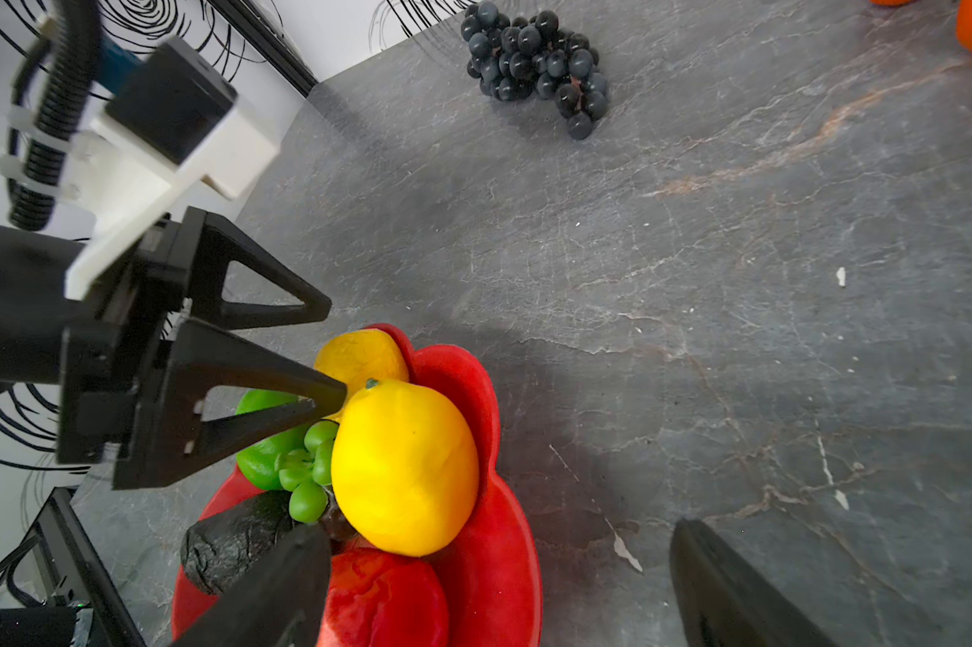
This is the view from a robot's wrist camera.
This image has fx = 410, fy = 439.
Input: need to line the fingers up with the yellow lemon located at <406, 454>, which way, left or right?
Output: left
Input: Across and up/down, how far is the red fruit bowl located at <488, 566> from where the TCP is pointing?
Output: left 3 mm, down 112 mm
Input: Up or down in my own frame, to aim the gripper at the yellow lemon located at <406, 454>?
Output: down
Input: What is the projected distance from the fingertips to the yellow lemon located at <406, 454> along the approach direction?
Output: 75 mm
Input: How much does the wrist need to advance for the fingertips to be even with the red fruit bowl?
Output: 67 mm
